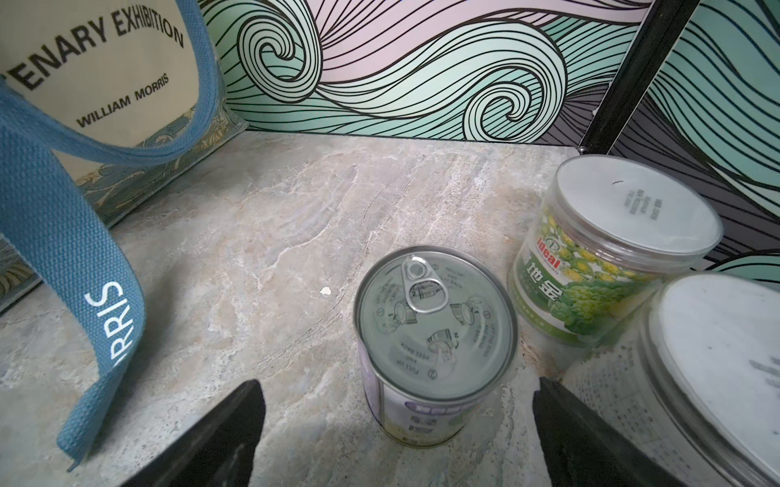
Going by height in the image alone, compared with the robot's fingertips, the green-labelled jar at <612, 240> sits higher.
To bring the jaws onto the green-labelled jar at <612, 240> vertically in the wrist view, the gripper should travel 2 centimeters up.
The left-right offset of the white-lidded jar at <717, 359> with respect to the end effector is 12 centimeters to the right.
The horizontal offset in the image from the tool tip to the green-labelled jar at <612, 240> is 11 centimeters to the right.
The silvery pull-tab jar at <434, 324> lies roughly 4 centimeters from the fingertips.
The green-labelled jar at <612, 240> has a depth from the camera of 15 centimeters.
